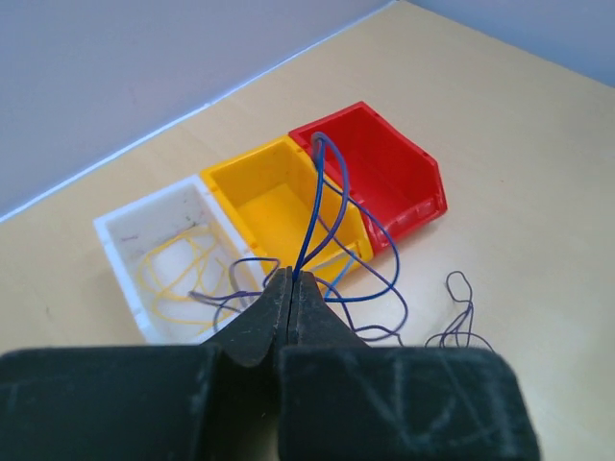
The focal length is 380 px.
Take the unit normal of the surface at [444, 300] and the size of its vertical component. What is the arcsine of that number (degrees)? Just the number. 90
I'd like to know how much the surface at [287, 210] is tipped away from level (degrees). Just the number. 1
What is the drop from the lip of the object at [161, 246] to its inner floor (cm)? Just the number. 7.5
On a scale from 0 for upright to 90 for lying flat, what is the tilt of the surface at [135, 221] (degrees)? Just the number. 3
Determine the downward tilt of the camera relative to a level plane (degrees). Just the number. 55
